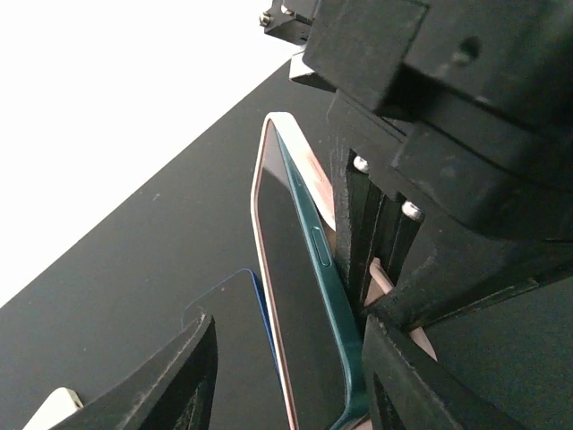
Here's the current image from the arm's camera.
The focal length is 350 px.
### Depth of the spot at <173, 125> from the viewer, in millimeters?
526 mm.

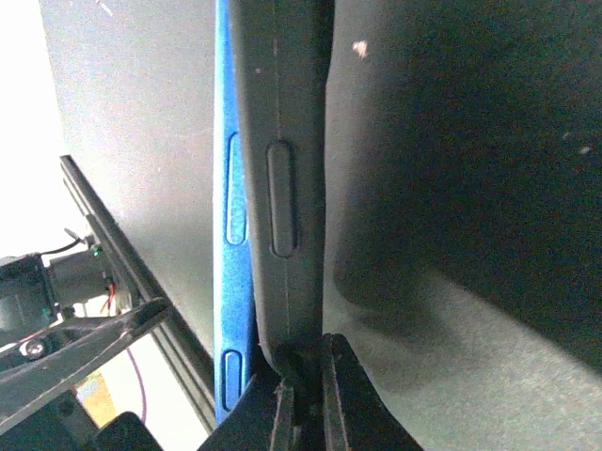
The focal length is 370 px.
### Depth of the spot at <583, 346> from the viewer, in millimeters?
83 mm.

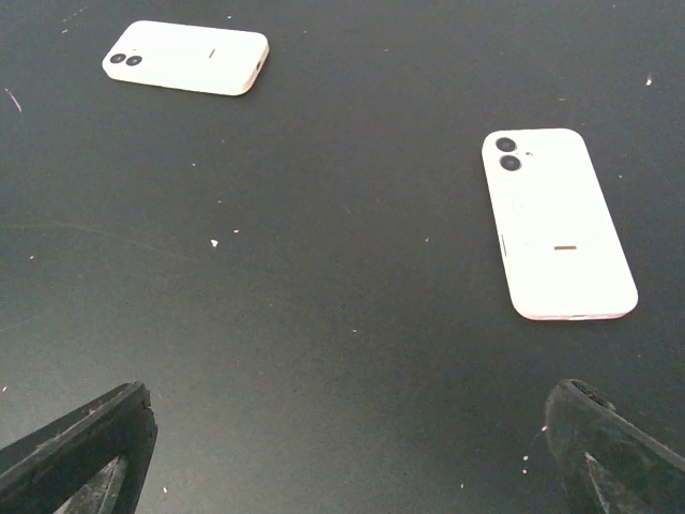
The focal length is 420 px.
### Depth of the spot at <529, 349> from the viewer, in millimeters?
257 mm.

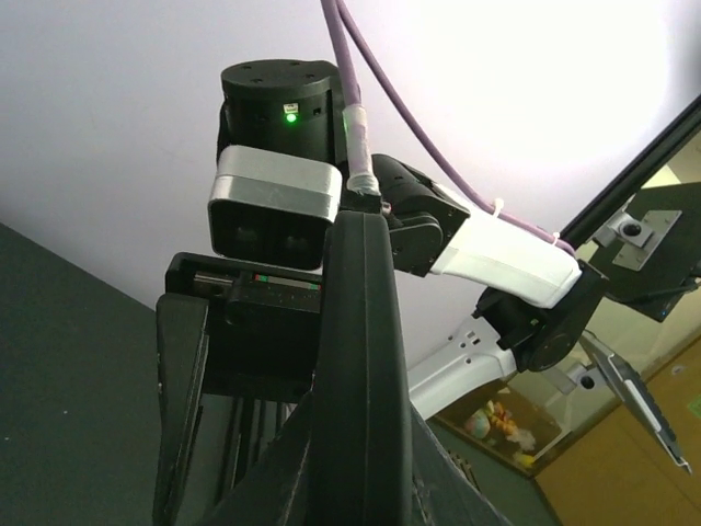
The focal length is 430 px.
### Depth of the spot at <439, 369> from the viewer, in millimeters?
458 mm.

